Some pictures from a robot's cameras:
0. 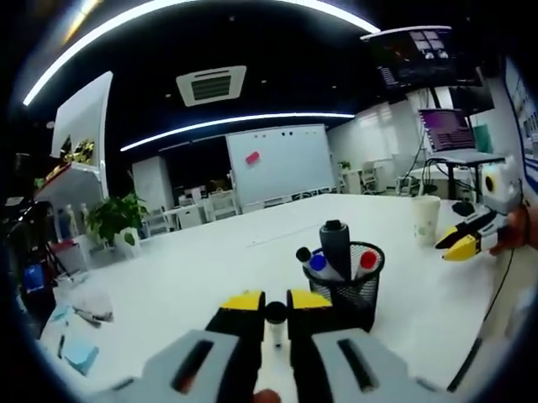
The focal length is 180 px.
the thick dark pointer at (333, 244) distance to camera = 13.4 centimeters
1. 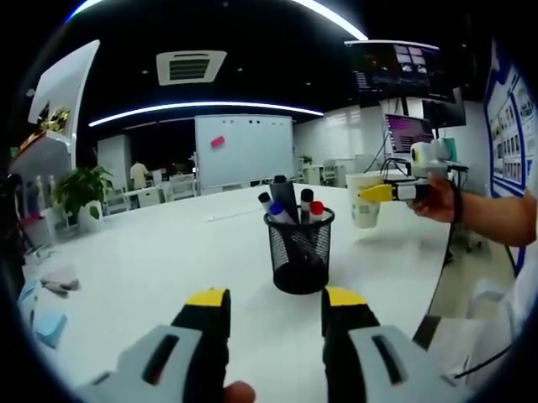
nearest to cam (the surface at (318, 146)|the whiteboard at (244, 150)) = the whiteboard at (244, 150)
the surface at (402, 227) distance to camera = 34.9 centimeters
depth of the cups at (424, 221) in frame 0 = 26.0 centimeters
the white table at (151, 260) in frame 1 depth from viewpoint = 29.8 centimeters
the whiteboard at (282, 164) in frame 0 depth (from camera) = 144.5 centimeters
